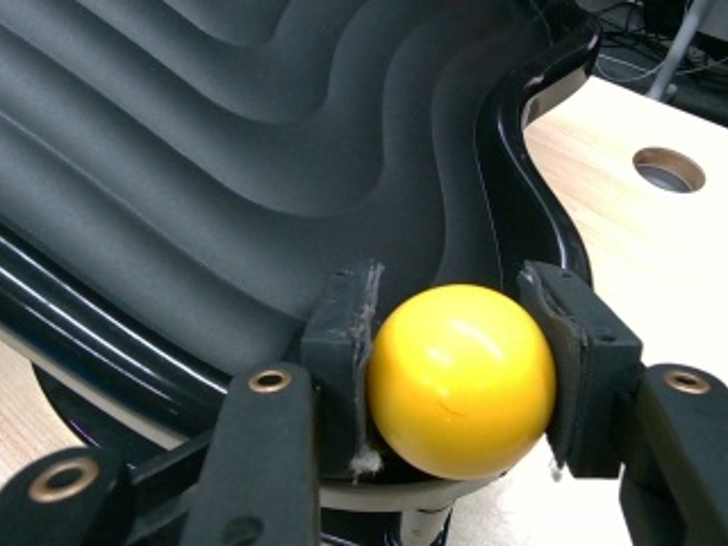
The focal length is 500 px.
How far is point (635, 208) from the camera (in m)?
0.318
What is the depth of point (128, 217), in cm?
10.5
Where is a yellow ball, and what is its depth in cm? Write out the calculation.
Pixel: (462, 365)
Edges: (460, 285), (460, 478)
Size in the image = 478 − 285 = 193 px
Physical size ≈ 3.3 cm
Distance = focal length × physical size ÷ size in the image = 500 × 3.3 ÷ 193 = 8.5 cm
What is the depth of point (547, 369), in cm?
8.4
